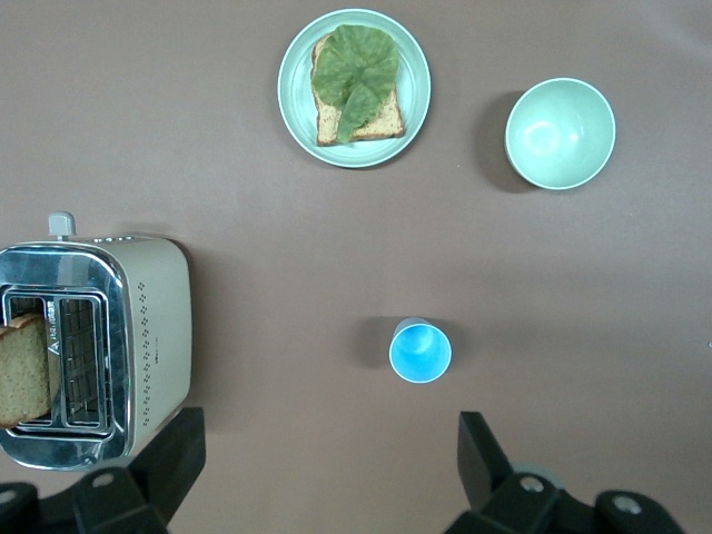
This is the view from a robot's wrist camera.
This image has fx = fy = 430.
[request] Set the gripper width for the pale green bowl: how wide is it?
[reply] 13.4 cm.
[request] How far is the blue cup seen at (x=421, y=350) from me, looking through this camera?
[reply] 61.1 cm.
[request] How far is the blue cup seen at (x=421, y=350) away from the pale green bowl seen at (x=560, y=136)?
[reply] 34.7 cm.
